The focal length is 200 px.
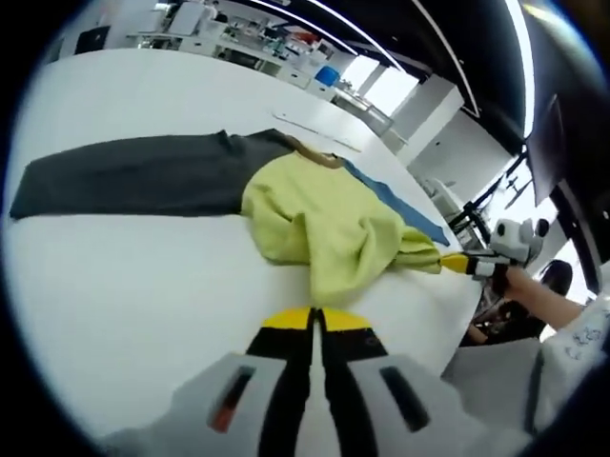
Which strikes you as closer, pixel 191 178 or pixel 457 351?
pixel 191 178

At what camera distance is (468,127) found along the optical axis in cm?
351.9

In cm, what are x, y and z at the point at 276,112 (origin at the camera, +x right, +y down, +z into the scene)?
(-9.0, -27.1, 43.5)

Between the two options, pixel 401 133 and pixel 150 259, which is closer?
pixel 150 259

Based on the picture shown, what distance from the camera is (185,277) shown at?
12.4cm

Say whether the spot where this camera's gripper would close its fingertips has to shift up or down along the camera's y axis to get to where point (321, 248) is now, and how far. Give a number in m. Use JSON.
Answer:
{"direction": "up", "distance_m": 0.030}

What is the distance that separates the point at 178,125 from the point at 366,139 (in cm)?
74.8

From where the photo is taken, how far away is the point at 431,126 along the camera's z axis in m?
3.563

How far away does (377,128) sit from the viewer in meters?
2.516

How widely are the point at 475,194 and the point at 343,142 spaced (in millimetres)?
4777

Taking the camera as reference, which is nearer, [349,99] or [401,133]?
[349,99]

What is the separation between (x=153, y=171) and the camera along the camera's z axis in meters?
0.155

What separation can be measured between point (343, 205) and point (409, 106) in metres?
4.864

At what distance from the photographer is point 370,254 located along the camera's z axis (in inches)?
7.81

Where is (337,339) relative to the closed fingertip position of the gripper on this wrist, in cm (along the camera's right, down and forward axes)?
(1.4, 0.4, -4.2)

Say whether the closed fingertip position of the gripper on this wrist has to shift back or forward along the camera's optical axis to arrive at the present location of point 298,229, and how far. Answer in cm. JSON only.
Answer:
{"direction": "forward", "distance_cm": 5.1}

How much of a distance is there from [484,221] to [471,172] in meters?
4.373

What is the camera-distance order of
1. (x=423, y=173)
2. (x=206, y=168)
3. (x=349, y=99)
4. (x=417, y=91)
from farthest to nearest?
(x=423, y=173)
(x=417, y=91)
(x=349, y=99)
(x=206, y=168)

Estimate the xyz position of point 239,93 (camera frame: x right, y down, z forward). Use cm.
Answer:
(-19.2, -33.7, 41.8)

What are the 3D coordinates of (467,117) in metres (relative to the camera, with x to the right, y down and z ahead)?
(3.977, -2.729, 3.480)

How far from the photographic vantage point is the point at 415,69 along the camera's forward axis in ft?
12.612

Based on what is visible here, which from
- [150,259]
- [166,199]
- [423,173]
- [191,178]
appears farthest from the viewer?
[423,173]

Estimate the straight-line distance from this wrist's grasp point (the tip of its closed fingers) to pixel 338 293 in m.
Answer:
0.042

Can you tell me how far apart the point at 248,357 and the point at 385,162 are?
767mm

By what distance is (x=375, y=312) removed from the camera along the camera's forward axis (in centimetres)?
20.3

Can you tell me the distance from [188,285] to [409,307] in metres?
0.265

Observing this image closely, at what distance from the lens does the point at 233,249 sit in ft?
0.535
